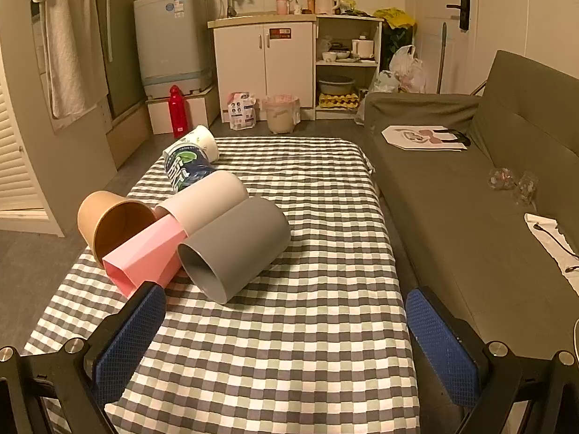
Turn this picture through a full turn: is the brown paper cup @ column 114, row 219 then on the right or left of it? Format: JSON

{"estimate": "left"}

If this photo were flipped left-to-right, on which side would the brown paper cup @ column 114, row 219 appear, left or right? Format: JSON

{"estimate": "right"}

